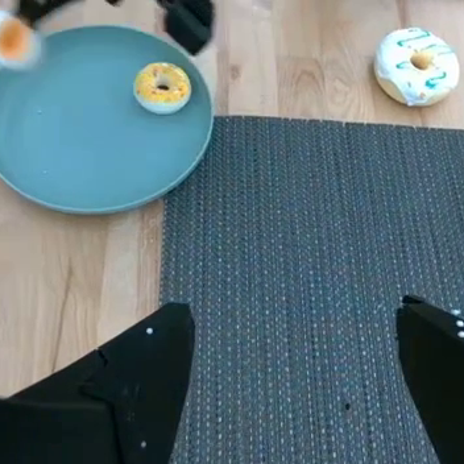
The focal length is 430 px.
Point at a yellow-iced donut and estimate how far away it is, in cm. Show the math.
Location: (162, 81)
Edges: (135, 88), (190, 88)
Apparent span = 190 - 135 = 55 px
True span ≈ 4.6 cm
Depth = focal length * true span / apparent span = 430 * 4.6 / 55 = 36.0 cm
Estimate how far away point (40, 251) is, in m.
0.32
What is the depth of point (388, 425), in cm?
30.1
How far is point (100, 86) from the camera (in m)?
0.37
